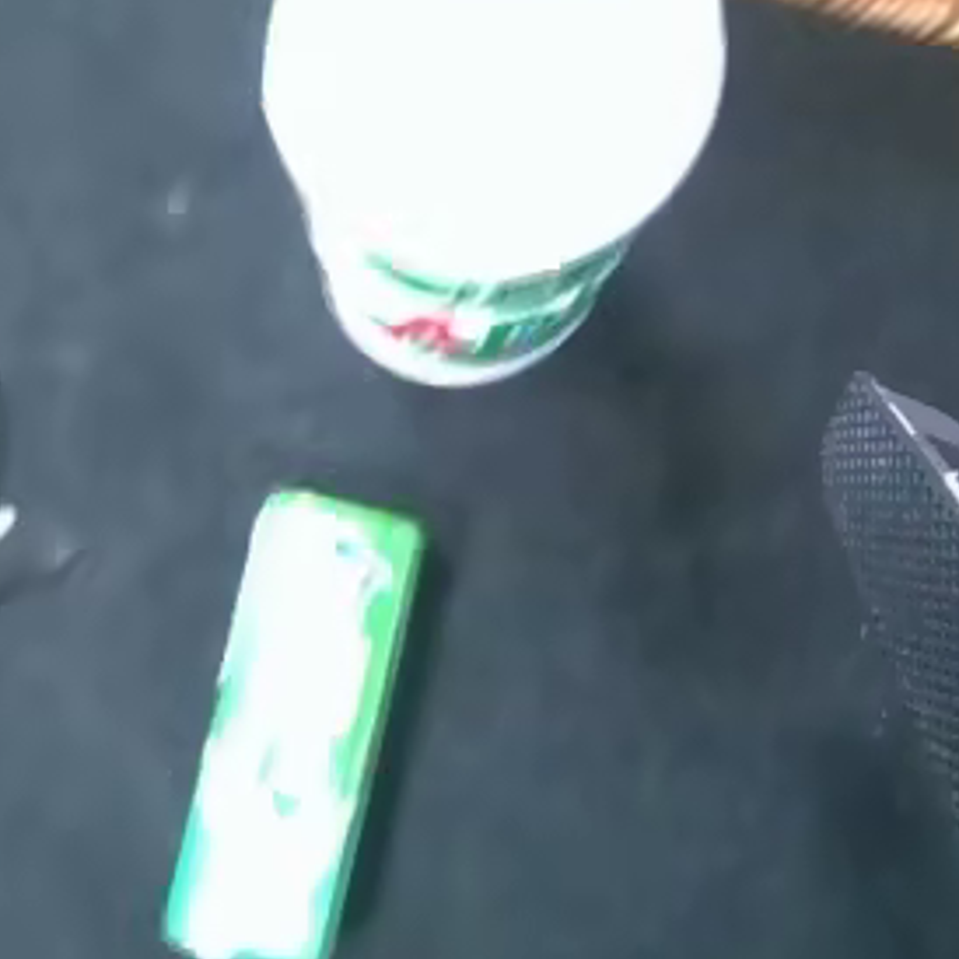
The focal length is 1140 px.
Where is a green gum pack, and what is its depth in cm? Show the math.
Pixel: (295, 733)
Opposite edges: (212, 717), (375, 755)
Size in pixels = sqrt((375 - 212)**2 + (755 - 717)**2) = 167 px
Physical size ~ 3.1 cm
Depth = focal length * physical size / size in pixels = 1140 * 3.1 / 167 = 21.2 cm
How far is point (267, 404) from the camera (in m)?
0.23
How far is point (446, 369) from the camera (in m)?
0.20
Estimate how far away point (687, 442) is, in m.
0.22
